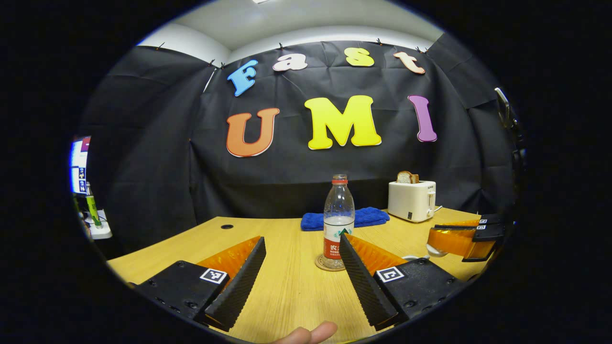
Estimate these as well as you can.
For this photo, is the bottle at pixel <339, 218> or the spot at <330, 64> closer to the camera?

The bottle at pixel <339, 218> is closest.

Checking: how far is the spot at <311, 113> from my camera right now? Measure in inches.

Approximately 25.5 inches.

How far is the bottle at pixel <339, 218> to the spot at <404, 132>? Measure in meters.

The distance is about 0.621 meters.

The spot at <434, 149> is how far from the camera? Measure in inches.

22.3 inches.

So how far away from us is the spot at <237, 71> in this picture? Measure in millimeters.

Roughly 749 millimeters.

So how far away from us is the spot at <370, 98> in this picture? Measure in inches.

Its depth is about 24.6 inches.

